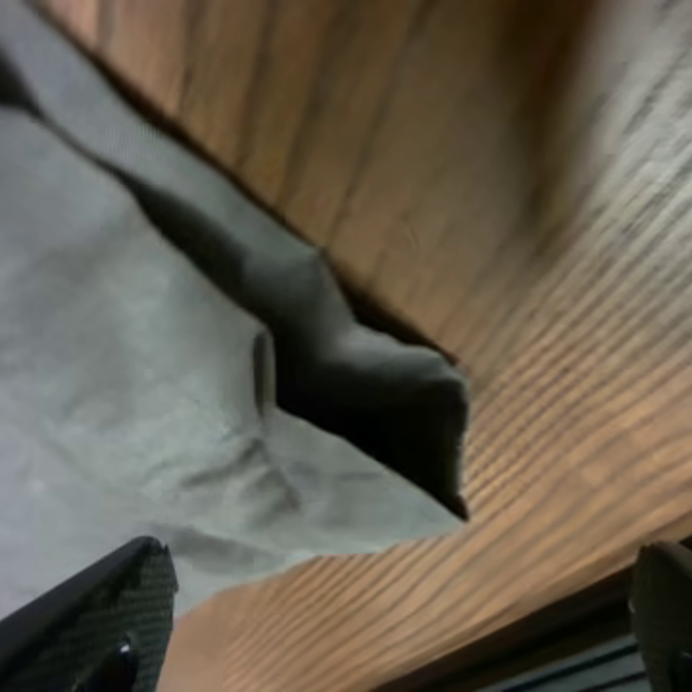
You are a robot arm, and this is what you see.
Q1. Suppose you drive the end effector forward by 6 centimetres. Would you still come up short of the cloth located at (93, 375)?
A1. nope

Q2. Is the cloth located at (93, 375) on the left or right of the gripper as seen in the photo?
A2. left

